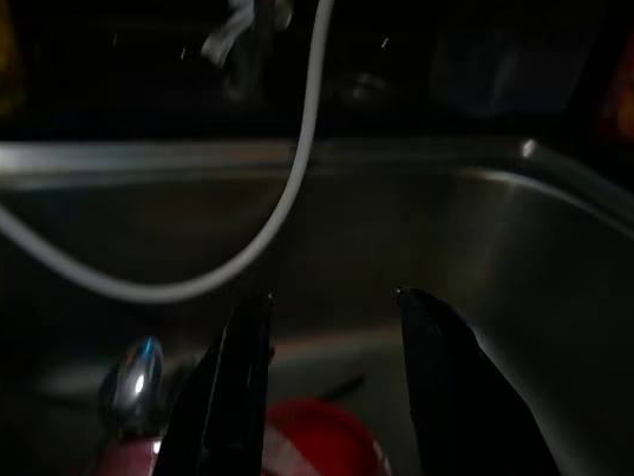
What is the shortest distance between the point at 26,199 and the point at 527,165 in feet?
1.29

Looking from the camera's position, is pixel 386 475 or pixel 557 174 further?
pixel 557 174

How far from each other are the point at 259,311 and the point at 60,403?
0.35m

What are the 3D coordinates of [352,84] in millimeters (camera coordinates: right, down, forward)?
(32, -142, 440)

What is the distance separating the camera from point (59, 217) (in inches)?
12.90

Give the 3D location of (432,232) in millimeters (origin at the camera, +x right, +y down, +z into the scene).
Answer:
(102, -6, 429)

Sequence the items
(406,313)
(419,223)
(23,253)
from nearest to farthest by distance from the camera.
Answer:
(406,313) → (23,253) → (419,223)

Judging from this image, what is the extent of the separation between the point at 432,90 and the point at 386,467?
1.080 feet

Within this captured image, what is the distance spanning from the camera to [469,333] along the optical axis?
0.09 meters

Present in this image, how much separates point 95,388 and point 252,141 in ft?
0.77

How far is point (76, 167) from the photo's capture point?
0.33 metres

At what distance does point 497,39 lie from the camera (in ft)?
1.34

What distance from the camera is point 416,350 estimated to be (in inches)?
3.91

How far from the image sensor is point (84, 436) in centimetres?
35.4

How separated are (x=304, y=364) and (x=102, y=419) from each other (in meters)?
0.17

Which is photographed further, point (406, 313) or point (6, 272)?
point (6, 272)

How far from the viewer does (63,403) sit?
367 millimetres

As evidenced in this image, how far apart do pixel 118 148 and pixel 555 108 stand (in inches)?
15.31

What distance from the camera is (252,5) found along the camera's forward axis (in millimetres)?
318

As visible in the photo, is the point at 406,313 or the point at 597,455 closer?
the point at 406,313

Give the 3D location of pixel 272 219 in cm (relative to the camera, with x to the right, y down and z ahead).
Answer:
(-3.4, -1.5, 35.8)

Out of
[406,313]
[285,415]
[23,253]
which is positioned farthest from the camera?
[285,415]

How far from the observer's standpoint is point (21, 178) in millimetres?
312
